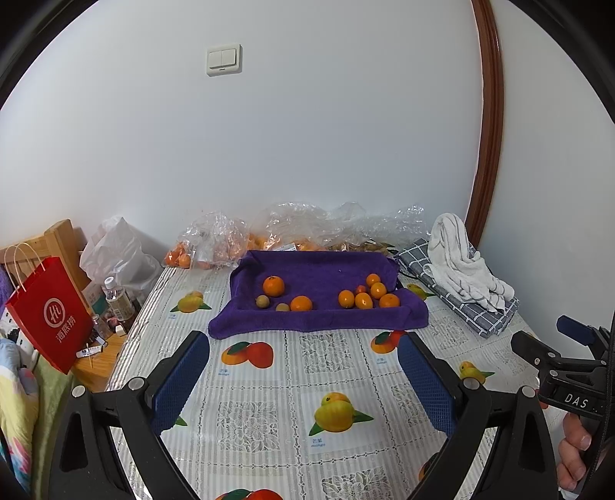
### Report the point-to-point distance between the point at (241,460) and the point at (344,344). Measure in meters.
0.243 m

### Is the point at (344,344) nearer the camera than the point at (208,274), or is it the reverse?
The point at (344,344)

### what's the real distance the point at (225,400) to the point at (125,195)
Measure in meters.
0.656 m

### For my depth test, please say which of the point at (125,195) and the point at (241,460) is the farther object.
The point at (125,195)

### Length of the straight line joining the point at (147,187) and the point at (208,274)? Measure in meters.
0.341 m

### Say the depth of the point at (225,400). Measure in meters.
0.275 m

